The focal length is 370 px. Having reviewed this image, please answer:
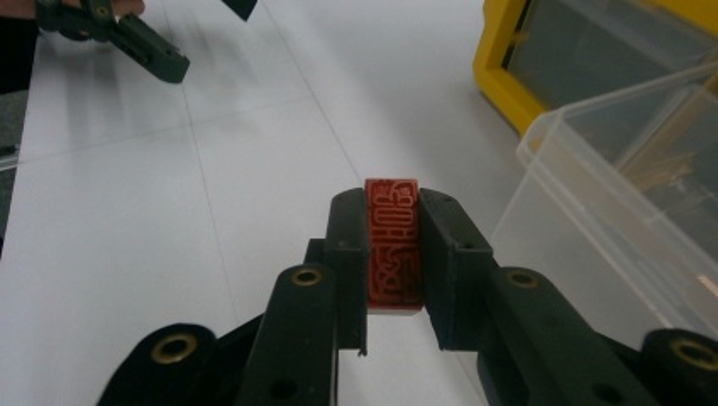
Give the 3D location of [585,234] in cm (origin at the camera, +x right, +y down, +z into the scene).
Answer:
(7.0, 1.0, 11.3)

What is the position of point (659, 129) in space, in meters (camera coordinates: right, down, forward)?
(0.125, -0.030, 0.152)

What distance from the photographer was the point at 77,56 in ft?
0.99

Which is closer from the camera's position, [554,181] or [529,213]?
[554,181]

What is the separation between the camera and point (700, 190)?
14.5 centimetres

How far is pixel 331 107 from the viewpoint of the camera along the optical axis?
0.28 meters

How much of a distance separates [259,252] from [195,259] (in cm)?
3.4

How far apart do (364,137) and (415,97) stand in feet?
0.20

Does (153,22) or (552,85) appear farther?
(153,22)

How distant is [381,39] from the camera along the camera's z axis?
33.8cm

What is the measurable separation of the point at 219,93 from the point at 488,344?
0.27m

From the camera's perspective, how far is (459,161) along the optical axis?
0.25 metres

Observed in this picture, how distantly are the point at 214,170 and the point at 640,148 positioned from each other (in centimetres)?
23.1

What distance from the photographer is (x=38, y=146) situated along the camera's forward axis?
0.797 ft

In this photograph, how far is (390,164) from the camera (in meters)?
0.25

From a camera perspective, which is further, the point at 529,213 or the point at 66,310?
the point at 66,310

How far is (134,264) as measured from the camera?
196 millimetres

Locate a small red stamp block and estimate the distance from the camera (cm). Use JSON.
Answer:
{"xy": [392, 249], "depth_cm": 9.4}
